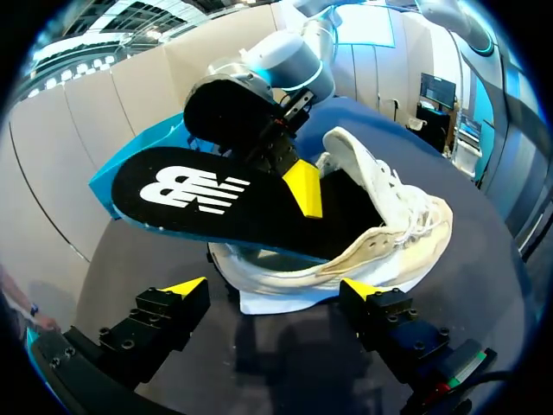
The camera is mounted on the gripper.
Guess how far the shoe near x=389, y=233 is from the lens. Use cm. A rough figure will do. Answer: 11 cm from the camera.
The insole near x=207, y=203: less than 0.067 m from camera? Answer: No
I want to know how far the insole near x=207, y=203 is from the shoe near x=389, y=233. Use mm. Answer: Roughly 118 mm.
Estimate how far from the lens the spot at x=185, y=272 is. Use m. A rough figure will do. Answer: Roughly 0.23 m.
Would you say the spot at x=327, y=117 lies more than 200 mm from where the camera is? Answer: Yes
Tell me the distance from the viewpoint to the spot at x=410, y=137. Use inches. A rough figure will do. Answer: I'd say 16 in.
